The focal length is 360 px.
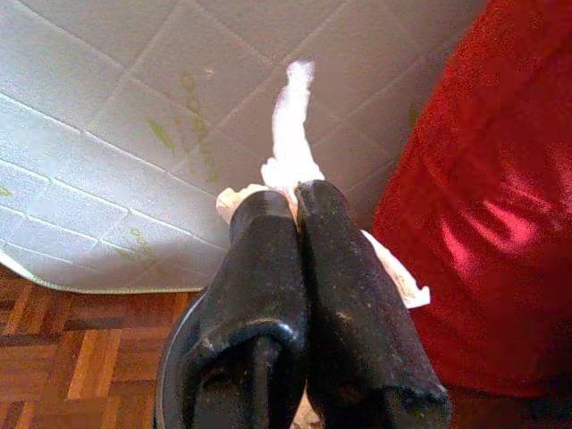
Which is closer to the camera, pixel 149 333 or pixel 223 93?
pixel 223 93

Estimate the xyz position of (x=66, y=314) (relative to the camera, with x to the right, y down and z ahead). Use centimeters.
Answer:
(-45.7, 21.7, 75.5)

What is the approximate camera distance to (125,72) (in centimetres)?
35.3

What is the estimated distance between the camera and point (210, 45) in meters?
0.336

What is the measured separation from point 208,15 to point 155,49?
61 mm

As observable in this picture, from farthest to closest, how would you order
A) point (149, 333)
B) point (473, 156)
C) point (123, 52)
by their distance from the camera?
1. point (149, 333)
2. point (123, 52)
3. point (473, 156)

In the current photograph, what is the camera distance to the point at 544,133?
240mm

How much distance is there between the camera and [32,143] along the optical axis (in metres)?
0.417

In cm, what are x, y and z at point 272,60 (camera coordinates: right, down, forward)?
(-1.2, -14.7, 35.1)

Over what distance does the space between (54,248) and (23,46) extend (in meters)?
0.372

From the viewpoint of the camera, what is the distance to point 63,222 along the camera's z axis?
541mm

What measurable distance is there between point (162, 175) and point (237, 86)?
6.67 inches

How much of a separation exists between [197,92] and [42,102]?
161 millimetres

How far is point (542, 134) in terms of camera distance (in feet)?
0.791

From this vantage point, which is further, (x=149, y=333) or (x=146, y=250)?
(x=149, y=333)

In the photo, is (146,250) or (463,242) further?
(146,250)

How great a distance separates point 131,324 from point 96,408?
6.04 inches

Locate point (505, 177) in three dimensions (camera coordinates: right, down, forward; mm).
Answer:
(174, -26, 283)

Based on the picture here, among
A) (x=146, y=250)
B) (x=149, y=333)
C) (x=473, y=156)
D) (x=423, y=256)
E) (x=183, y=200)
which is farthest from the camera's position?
(x=149, y=333)

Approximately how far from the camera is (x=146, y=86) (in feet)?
1.201

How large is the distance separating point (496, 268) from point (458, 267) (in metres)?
0.036

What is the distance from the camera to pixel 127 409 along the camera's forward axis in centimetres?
65.0

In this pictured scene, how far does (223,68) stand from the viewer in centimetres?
35.6
